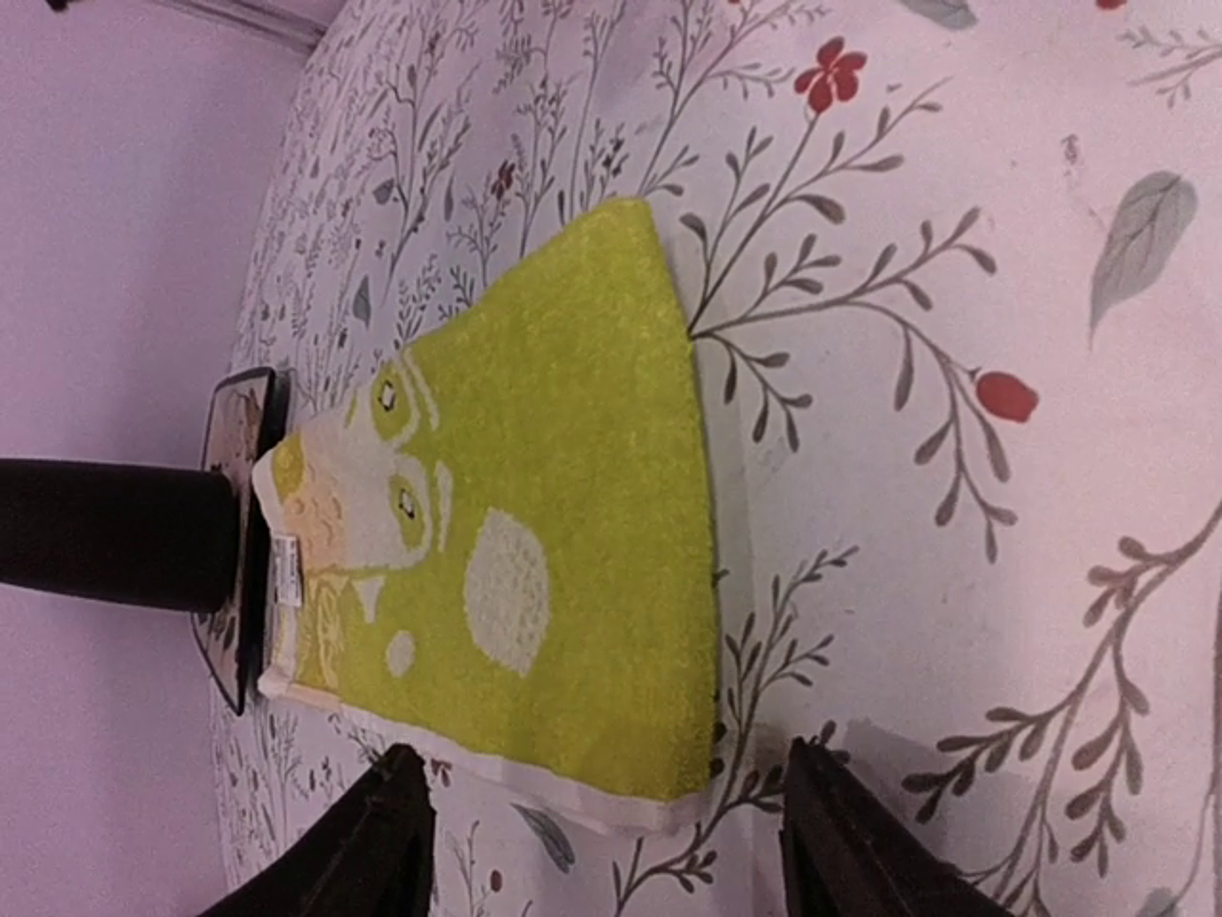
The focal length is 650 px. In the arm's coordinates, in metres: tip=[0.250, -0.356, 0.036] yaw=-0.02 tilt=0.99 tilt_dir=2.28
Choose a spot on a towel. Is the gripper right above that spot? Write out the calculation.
Towel: at (493, 511)
Going straight down, the gripper lands at: (670, 761)
Gap right in the picture: about -0.059 m
Gap up in the picture: about 0.051 m
Picture right, in the arm's axes = (cos(yaw), sin(yaw)) = (cos(-0.02), sin(-0.02)) = (1.000, -0.020)
Picture up, in the arm's axes = (-sin(yaw), cos(yaw)) = (0.020, 1.000)
Move = gap right * picture right + gap up * picture up = -0.059 * (1.000, -0.020) + 0.051 * (0.020, 1.000) = (-0.058, 0.052) m
Goal = tip + move = (0.250, -0.356) + (-0.058, 0.052) = (0.192, -0.304) m
Length of the move = sqrt((-0.058)^2 + 0.052^2) = 0.078 m
Lined up (within 0.02 m)? 0.078 >= 0.02, so no
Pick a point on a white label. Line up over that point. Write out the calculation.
White label: at (287, 554)
Going straight down, the gripper lands at: (670, 761)
Gap right in the picture: about -0.209 m
Gap up in the picture: about 0.043 m
Picture right, in the arm's axes = (cos(yaw), sin(yaw)) = (cos(-0.02), sin(-0.02)) = (1.000, -0.020)
Picture up, in the arm's axes = (-sin(yaw), cos(yaw)) = (0.020, 1.000)
Move = gap right * picture right + gap up * picture up = -0.209 * (1.000, -0.020) + 0.043 * (0.020, 1.000) = (-0.208, 0.047) m
Goal = tip + move = (0.250, -0.356) + (-0.208, 0.047) = (0.042, -0.309) m
Length of the move = sqrt((-0.208)^2 + 0.047^2) = 0.213 m
Lined up before the move (within 0.02 m)? 0.213 >= 0.02, so no
